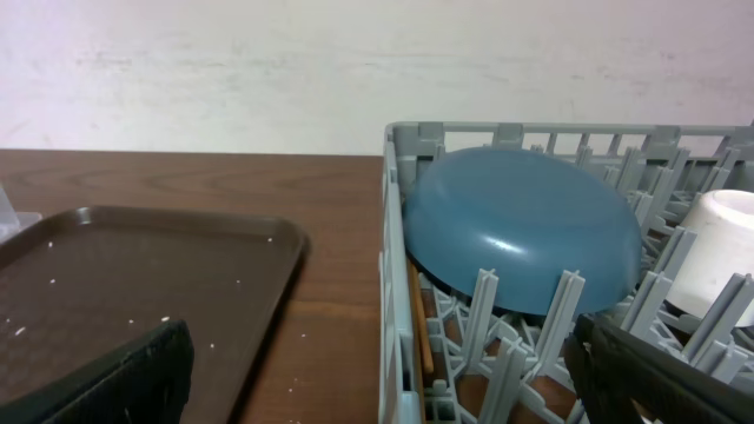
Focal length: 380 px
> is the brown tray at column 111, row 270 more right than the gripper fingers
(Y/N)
N
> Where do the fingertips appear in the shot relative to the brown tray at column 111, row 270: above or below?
below
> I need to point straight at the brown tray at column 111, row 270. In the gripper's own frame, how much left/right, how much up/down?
left: 0.254 m, then down: 0.133 m
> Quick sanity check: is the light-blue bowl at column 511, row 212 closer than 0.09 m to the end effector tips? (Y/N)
N
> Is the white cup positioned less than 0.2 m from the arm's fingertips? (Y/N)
N
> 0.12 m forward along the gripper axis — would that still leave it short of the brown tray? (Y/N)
Y
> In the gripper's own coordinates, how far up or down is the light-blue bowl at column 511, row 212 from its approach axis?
down: 0.045 m
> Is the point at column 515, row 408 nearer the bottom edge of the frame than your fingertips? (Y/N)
Y
